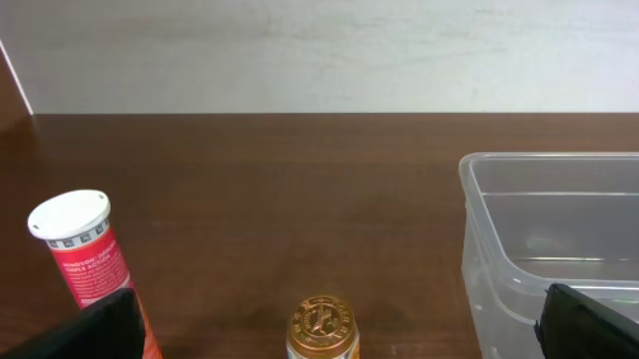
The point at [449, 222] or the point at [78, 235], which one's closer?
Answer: the point at [78, 235]
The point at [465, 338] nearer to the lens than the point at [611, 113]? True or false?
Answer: true
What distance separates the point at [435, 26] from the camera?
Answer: 22.0 inches
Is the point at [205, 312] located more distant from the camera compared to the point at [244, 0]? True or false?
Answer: false
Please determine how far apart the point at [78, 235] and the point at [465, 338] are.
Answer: 9.8 inches
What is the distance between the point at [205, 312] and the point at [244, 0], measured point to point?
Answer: 17.2 inches
